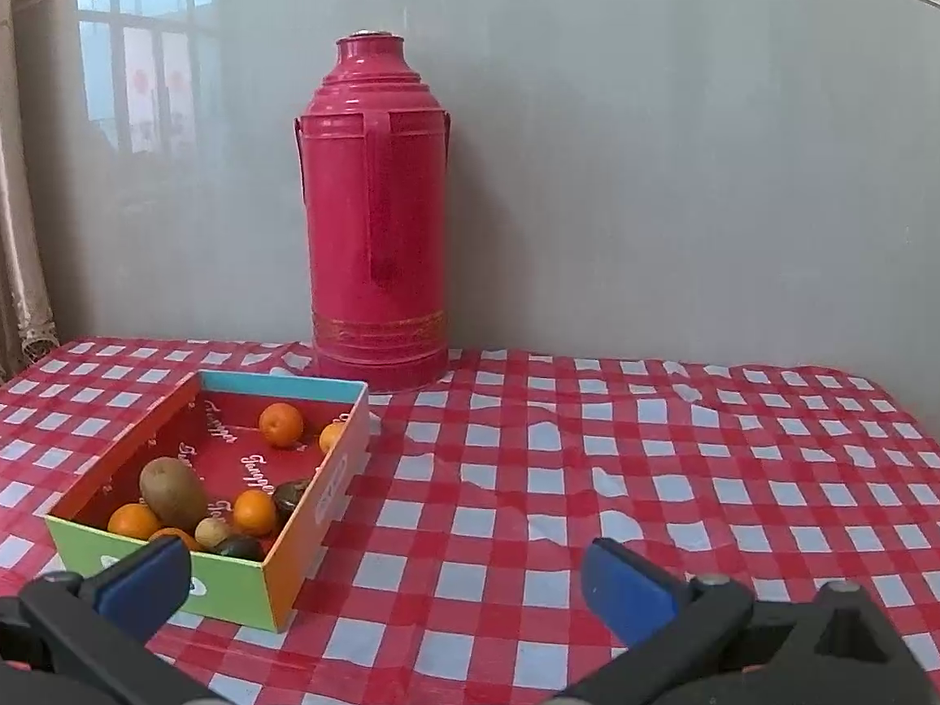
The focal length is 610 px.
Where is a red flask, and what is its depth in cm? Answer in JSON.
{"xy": [374, 131], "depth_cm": 47.5}
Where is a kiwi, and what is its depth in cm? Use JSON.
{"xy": [171, 487], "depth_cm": 39.6}
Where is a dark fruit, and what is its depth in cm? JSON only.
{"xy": [234, 542], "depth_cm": 36.4}
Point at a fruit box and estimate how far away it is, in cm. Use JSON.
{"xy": [202, 424], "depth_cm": 55.6}
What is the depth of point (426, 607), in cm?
36.2
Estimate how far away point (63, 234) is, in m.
0.796
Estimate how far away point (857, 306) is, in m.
0.601
